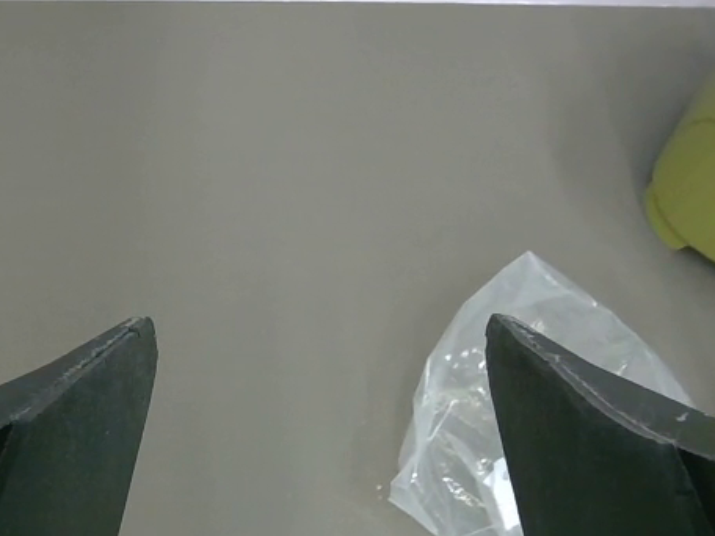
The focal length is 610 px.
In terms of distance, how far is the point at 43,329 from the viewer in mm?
438

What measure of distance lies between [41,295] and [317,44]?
34.7 cm

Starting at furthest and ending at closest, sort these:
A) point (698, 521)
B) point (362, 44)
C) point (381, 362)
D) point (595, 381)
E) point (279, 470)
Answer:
point (362, 44), point (381, 362), point (279, 470), point (595, 381), point (698, 521)

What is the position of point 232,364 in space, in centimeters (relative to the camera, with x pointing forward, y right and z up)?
(45.1, -9.3, -7.1)

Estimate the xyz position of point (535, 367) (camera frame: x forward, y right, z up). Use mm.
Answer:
(117, 33, -18)

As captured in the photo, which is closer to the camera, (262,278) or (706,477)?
(706,477)

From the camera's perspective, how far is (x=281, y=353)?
460 mm

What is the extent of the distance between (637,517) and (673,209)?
0.516m

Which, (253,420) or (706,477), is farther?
(253,420)

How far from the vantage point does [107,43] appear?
21.98 inches

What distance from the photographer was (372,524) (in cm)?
42.1

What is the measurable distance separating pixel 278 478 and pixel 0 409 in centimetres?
36.1

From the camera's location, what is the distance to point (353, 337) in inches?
18.72

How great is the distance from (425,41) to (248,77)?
188mm

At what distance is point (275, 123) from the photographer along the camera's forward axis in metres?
0.549

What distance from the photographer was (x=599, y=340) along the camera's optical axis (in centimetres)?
44.0

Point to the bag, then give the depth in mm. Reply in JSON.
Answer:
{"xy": [458, 416], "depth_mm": 416}

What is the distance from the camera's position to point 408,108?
58.1 centimetres
